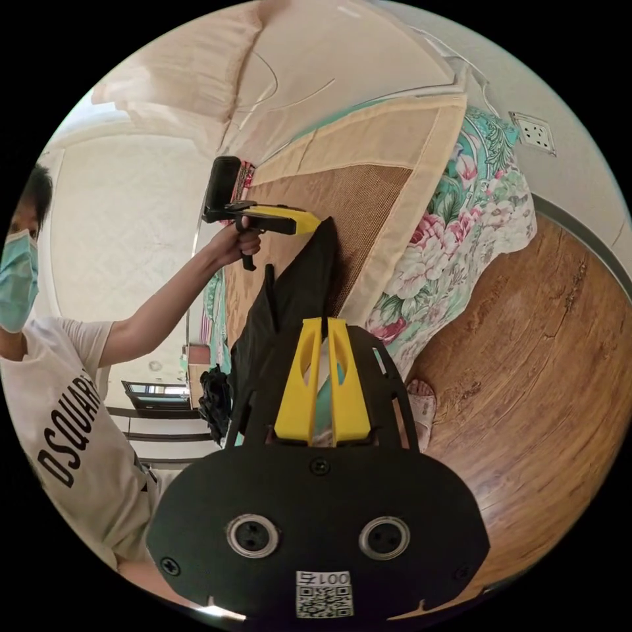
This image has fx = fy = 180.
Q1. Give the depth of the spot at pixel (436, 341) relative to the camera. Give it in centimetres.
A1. 62.4 centimetres

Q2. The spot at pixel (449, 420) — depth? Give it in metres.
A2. 0.538 metres

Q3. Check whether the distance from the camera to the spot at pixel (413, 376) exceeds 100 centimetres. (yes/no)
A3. no

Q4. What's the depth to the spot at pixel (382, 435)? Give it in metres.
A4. 0.057 metres

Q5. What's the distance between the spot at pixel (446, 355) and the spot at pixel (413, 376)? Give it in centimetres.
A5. 16.9 centimetres

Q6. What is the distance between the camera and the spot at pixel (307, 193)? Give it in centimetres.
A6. 34.2 centimetres

